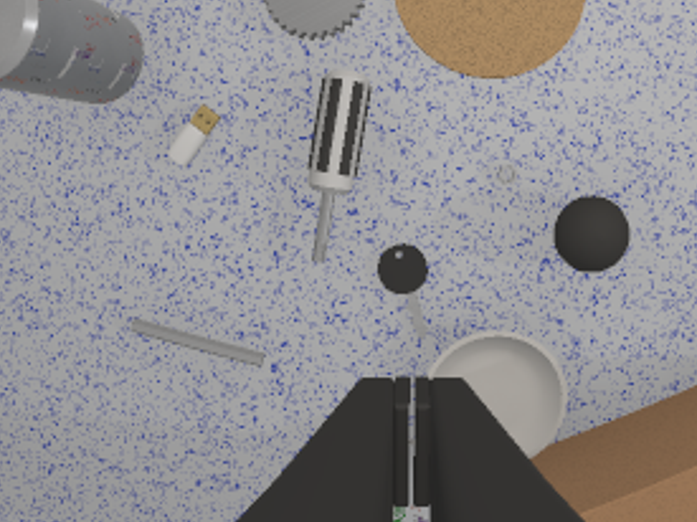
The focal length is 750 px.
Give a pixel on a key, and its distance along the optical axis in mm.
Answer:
(406, 280), 397 mm

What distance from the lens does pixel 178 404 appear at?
0.420m

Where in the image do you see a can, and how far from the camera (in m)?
[34, 34], 0.267 m

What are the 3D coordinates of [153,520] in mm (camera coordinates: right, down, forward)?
(-120, 160, 433)

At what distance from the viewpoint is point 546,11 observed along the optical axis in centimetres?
37.1

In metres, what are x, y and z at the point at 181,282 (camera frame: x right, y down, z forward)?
(-0.093, 0.013, 0.410)

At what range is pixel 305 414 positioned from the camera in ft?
1.362

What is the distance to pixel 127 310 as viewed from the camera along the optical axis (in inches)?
16.34

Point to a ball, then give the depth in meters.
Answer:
(591, 234), 0.351 meters

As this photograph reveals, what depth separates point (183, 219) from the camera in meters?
0.405

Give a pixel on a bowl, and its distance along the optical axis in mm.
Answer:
(510,383), 400 mm

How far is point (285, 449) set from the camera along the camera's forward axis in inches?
16.50

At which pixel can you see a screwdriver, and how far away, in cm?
(335, 145), 37.0 cm

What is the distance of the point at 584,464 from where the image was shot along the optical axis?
36.5 centimetres

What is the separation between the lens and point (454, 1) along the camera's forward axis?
37.4cm

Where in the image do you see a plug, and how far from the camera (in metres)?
(193, 135), 0.388 metres
